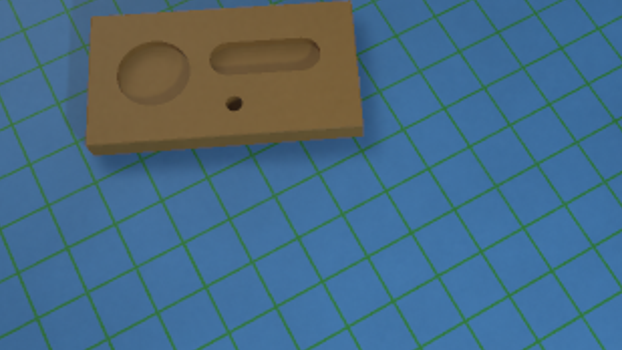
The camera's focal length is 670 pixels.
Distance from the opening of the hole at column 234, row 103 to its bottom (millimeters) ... 9 mm
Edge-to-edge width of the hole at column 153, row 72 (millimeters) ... 31 mm
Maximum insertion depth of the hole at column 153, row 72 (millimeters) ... 4 mm
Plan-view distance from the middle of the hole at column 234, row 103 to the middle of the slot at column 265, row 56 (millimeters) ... 25 mm
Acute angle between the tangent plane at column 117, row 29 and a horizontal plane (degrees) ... 0 degrees
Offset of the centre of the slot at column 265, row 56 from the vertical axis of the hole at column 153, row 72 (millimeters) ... 47 mm
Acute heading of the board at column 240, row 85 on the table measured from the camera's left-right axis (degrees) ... 4 degrees
